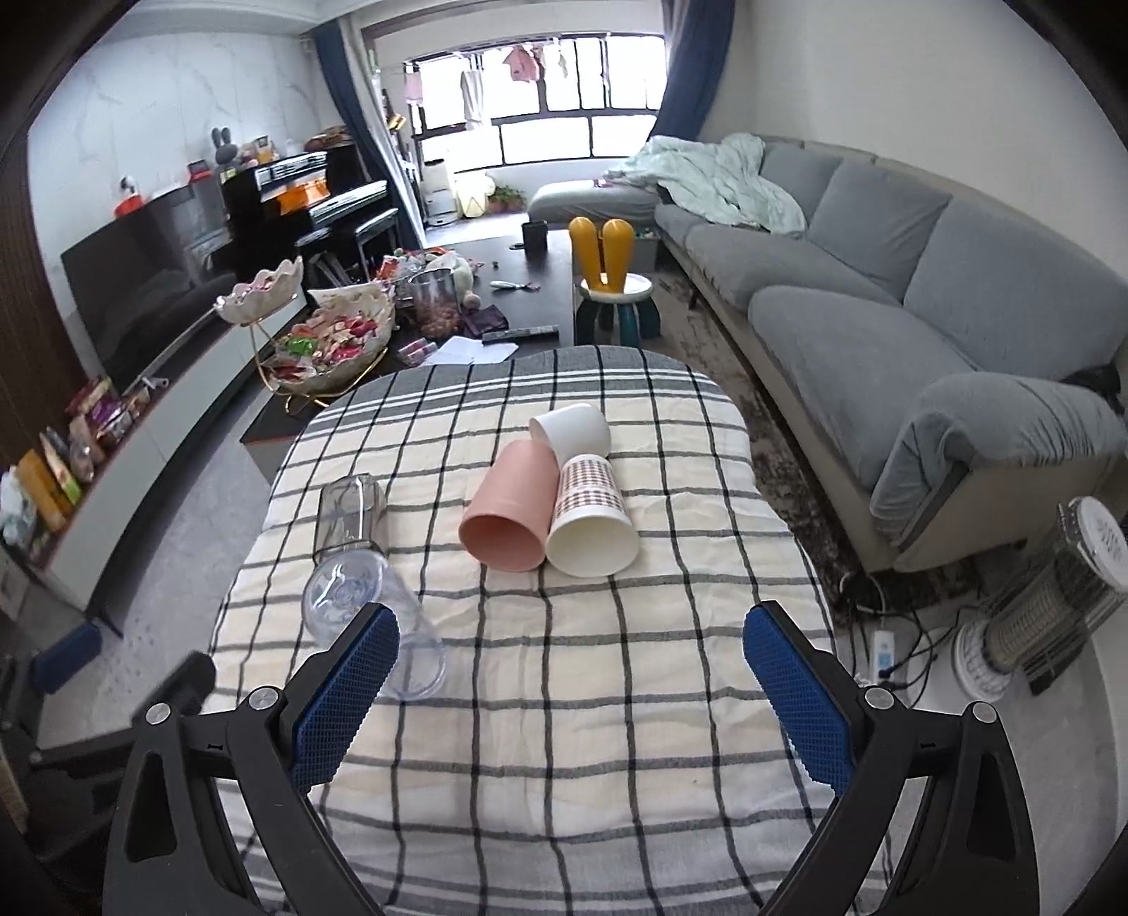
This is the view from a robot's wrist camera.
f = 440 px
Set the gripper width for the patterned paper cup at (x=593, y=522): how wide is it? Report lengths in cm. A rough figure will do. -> About 6 cm.
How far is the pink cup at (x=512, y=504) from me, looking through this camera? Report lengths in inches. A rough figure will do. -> About 13 in.
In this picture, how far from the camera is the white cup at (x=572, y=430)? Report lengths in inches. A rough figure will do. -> The depth is 16 in.
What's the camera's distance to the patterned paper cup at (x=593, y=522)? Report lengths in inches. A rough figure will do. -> That's 13 in.
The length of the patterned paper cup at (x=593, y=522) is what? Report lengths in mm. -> 101 mm or so.
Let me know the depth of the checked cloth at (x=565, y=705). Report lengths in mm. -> 283 mm or so.
